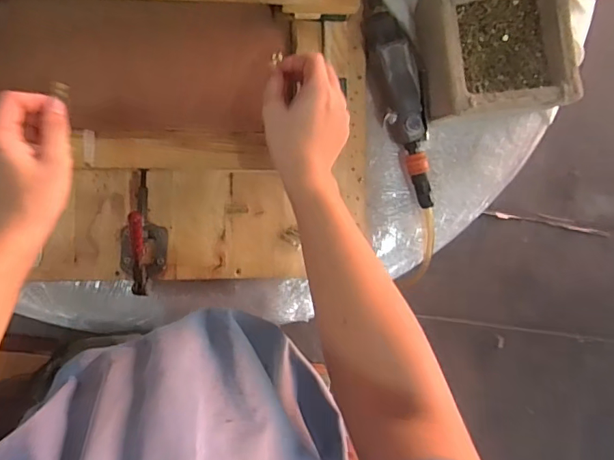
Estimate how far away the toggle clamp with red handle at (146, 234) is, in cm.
56.2
